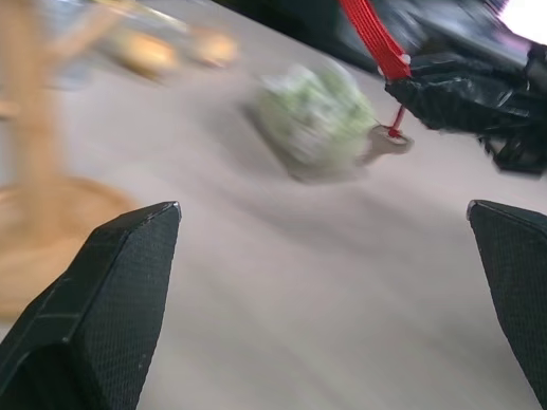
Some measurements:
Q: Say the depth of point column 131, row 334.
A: ~7.3 centimeters
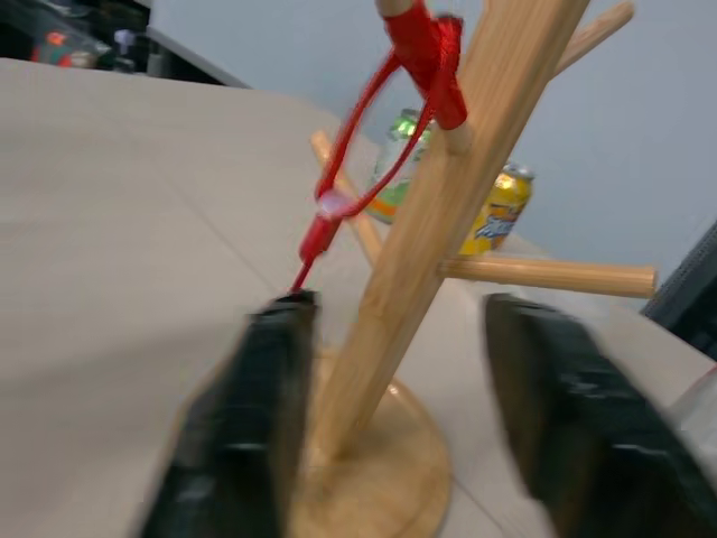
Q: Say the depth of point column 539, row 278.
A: ~13.6 centimeters
